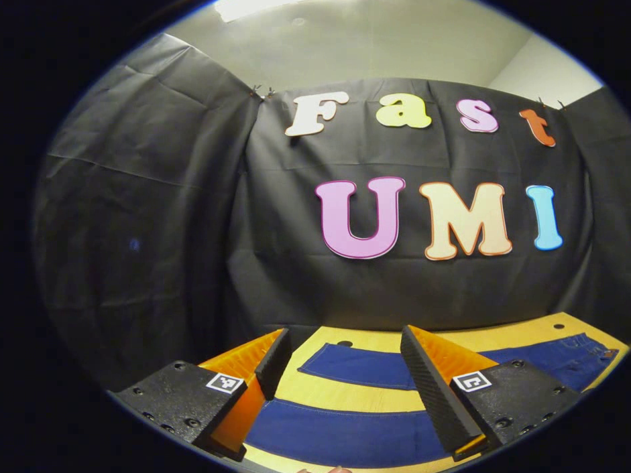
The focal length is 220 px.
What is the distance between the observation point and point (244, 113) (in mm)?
951

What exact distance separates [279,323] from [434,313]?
623 mm

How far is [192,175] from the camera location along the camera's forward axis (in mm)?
686

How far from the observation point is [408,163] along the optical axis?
28.08 inches

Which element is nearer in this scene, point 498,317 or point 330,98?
point 498,317

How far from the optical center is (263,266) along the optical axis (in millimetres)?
865

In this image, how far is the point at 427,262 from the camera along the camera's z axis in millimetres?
636

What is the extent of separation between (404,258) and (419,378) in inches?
25.01

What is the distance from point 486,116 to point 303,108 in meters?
0.94

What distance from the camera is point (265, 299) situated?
0.86m

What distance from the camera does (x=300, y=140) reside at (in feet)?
2.93

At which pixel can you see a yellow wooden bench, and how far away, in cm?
(347,394), 33.0 cm

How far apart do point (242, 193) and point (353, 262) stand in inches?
23.42

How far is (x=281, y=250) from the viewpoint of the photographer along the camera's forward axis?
0.82m

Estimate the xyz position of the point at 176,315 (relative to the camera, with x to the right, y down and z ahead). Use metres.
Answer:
(-0.479, 0.290, 0.562)

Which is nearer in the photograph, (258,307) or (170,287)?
(170,287)

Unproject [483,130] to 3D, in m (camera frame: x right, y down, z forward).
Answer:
(0.714, -0.550, 0.620)

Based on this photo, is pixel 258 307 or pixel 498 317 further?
pixel 258 307
